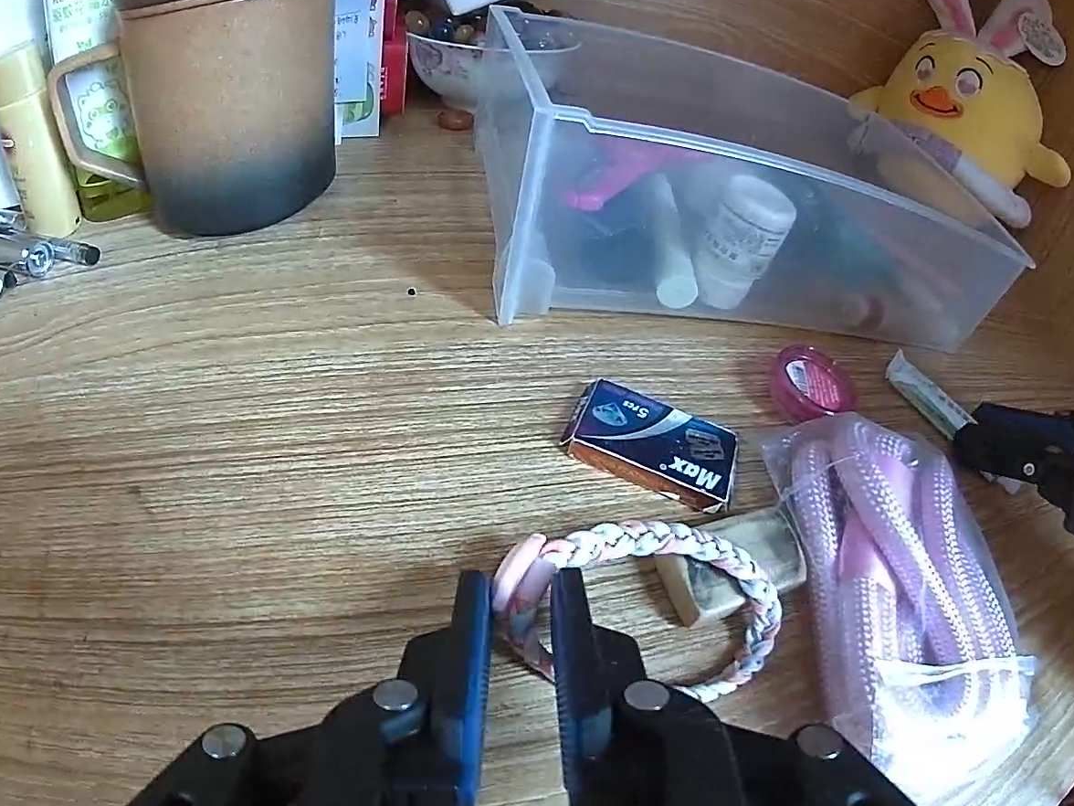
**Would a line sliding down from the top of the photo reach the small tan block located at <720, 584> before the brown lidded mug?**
No

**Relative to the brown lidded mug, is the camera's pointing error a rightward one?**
Yes

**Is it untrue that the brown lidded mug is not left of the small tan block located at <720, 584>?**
Yes

